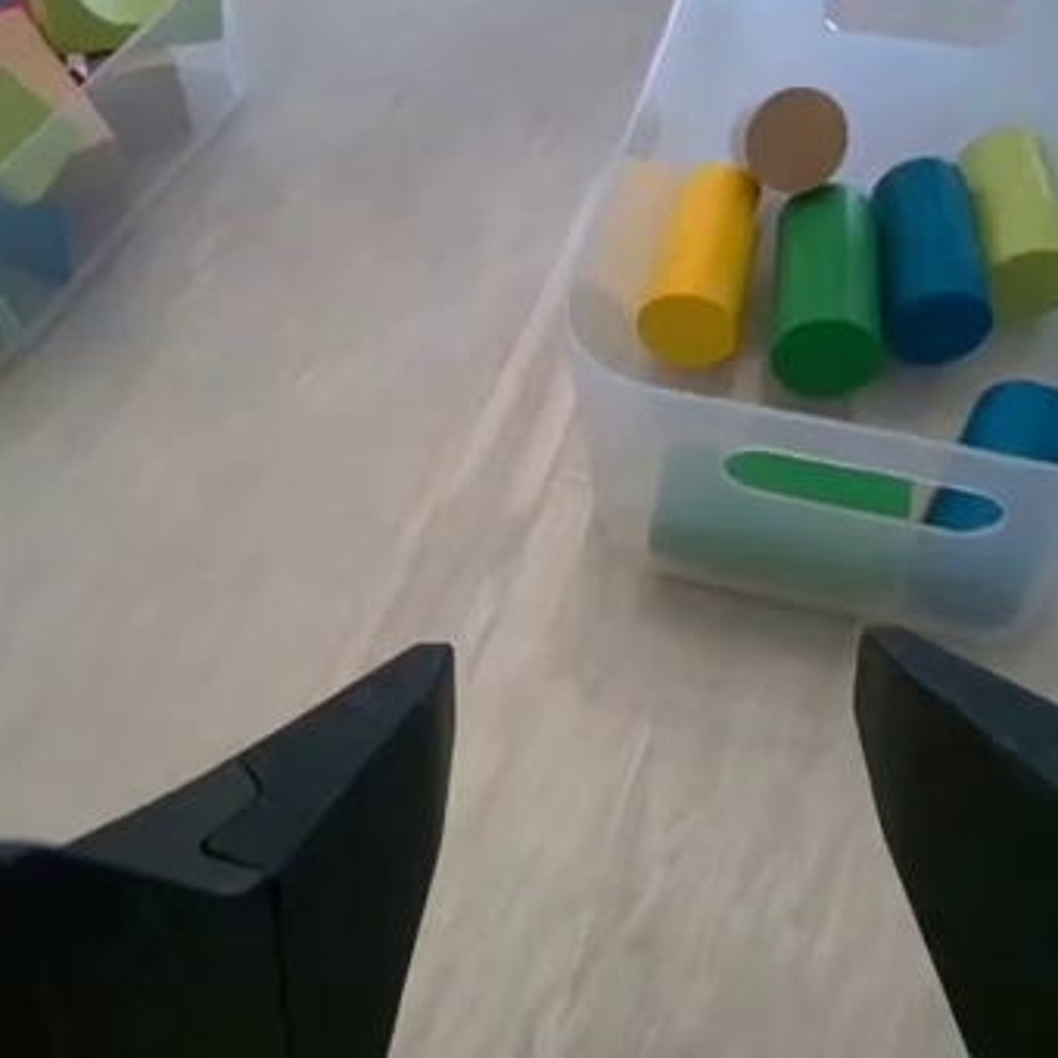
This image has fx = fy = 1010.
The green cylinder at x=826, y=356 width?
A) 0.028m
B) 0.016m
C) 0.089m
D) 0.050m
A) 0.028m
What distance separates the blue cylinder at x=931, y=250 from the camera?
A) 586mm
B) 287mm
B) 287mm
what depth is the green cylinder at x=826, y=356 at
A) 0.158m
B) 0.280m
B) 0.280m
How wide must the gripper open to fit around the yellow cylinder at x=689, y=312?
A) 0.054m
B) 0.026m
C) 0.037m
B) 0.026m
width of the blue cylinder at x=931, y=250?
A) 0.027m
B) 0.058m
A) 0.027m
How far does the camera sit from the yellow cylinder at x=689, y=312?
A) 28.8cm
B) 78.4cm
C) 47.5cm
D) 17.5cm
A) 28.8cm
